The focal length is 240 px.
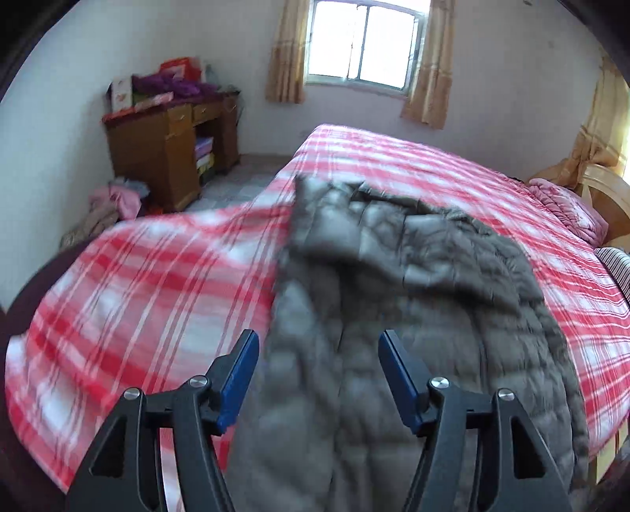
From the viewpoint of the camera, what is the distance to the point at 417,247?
0.31 m

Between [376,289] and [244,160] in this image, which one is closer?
[376,289]

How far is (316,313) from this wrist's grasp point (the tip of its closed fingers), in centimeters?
10.7

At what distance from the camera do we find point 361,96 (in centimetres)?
177.1

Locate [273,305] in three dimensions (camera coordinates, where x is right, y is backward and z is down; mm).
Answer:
(-42, -238, 32)

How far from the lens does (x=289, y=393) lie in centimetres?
17.5

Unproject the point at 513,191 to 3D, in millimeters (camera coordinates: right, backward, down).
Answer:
(1063, -933, -436)

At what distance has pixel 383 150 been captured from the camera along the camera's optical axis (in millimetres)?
930

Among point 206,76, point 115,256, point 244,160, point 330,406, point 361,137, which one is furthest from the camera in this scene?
point 244,160

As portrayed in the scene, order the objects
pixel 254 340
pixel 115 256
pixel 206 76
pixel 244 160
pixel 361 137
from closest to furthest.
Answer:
pixel 254 340 < pixel 115 256 < pixel 361 137 < pixel 206 76 < pixel 244 160

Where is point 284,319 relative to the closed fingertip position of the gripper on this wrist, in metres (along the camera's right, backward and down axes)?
(-0.028, -0.089, 0.008)

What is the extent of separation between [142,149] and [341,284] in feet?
5.15

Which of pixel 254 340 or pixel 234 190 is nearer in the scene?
pixel 254 340

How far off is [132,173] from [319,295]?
167.5cm

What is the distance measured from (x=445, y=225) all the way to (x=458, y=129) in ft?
7.49

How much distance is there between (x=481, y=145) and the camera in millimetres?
1782

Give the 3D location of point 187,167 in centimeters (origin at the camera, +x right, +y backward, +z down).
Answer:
(-87.1, -136.6, -70.6)

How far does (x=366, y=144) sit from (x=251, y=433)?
3.660 ft

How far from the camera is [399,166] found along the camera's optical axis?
76.9cm

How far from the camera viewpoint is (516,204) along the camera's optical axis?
0.75 metres

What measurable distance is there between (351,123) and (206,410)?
2.42 m

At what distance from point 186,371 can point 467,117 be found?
2.67 m

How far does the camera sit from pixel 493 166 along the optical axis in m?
1.89

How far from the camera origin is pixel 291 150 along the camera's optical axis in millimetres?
2192

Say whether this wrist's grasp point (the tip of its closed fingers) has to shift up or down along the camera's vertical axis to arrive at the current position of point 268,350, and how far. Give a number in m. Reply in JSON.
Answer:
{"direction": "down", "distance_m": 0.032}

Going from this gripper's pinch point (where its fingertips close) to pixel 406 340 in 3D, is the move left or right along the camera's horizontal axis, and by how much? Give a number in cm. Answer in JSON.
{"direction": "right", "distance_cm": 9.1}

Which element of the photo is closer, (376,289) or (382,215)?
(376,289)
